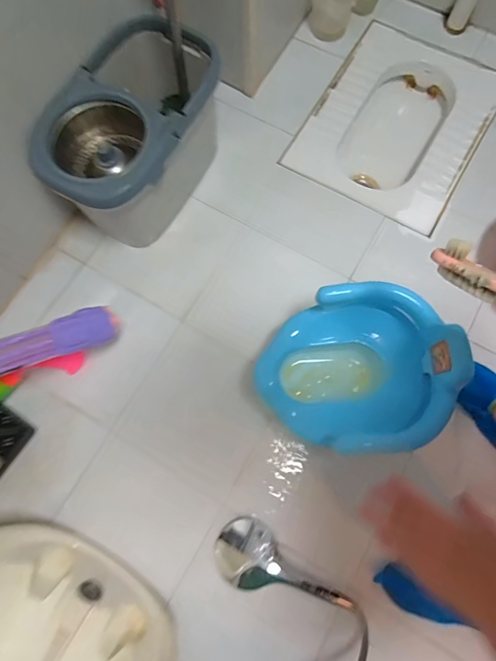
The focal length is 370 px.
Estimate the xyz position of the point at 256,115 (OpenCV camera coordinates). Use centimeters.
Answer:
(2.3, -59.7, 103.3)

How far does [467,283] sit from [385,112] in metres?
1.068

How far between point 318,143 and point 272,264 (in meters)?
0.383

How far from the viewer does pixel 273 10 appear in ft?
3.245

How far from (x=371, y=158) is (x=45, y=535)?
1.527 metres

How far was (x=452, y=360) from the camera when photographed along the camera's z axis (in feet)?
1.946

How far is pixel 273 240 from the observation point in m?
0.930

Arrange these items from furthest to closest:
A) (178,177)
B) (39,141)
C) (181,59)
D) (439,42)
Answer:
(439,42) > (178,177) > (181,59) > (39,141)

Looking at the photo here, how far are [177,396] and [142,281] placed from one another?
290 millimetres

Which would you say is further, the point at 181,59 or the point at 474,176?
the point at 474,176

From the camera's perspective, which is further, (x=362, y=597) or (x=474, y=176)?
(x=474, y=176)

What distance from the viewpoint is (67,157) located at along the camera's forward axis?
79.5 centimetres

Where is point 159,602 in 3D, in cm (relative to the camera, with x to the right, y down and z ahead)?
(-17.1, 52.7, 72.0)

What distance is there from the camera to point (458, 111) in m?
1.002

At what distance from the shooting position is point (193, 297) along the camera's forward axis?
0.897 metres

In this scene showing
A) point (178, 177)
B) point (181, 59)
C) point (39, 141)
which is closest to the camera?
point (39, 141)

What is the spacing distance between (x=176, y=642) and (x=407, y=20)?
160.1 cm

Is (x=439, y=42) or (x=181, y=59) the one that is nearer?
(x=181, y=59)

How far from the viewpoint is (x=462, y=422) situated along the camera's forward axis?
2.968ft

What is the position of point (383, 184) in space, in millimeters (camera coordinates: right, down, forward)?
(548, -591, 1503)

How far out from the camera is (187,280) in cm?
90.1

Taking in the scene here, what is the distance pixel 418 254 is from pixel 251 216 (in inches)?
17.01

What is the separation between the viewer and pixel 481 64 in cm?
102.9
